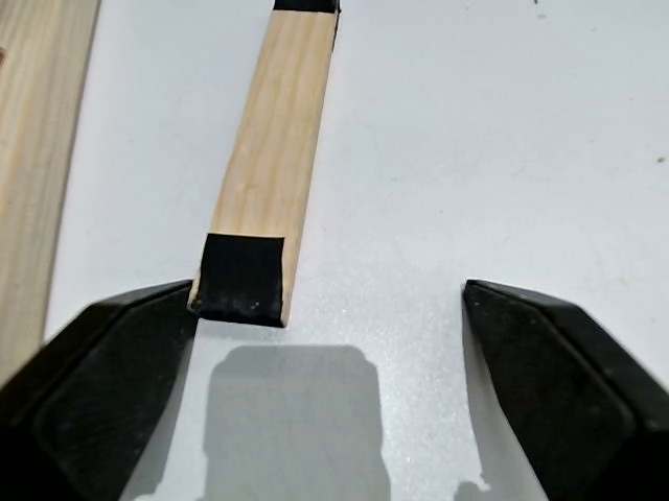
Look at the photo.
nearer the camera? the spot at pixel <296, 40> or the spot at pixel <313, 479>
the spot at pixel <313, 479>
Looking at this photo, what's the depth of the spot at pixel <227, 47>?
~129 mm
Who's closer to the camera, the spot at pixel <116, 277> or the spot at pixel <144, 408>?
the spot at pixel <144, 408>
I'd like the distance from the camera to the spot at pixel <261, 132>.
~108 mm
